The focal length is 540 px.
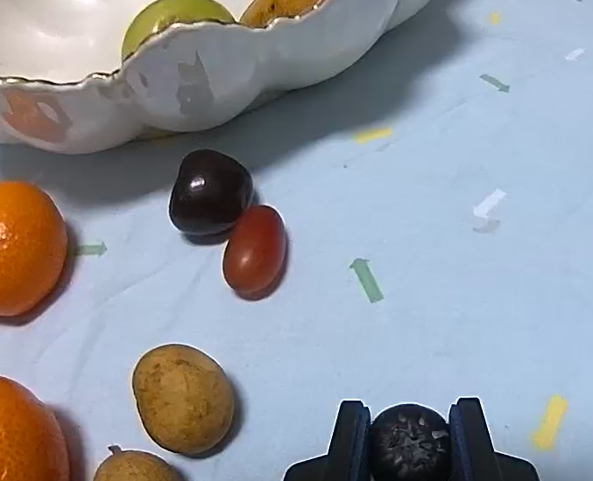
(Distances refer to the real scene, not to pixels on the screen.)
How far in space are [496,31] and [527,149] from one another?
0.291 feet

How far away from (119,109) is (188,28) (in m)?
0.04

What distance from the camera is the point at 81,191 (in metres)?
0.21

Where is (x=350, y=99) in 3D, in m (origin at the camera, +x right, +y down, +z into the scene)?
(0.020, -0.057, 0.212)

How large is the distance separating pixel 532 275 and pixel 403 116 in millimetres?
85

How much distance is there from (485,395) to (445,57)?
0.514ft

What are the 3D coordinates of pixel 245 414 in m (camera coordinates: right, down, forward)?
(-0.014, 0.044, 0.135)

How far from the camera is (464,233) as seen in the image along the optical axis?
6.24 inches

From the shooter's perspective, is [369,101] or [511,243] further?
[369,101]

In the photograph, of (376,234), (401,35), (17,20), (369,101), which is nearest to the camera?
(376,234)

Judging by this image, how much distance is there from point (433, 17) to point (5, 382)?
0.24 m

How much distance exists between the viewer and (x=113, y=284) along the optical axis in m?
0.17

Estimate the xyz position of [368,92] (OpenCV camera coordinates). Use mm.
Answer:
(28, -61, 214)

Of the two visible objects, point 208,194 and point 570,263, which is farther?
point 208,194

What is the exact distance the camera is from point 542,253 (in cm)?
14.8

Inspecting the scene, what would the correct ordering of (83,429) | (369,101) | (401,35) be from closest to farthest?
1. (83,429)
2. (369,101)
3. (401,35)

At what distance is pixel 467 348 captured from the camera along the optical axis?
13.4cm

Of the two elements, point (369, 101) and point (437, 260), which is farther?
point (369, 101)

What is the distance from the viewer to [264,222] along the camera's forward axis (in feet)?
0.53

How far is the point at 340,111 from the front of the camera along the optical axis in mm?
208

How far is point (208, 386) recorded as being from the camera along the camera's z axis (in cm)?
12.2

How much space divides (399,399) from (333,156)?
94 mm

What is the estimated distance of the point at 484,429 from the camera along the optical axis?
0.317 feet
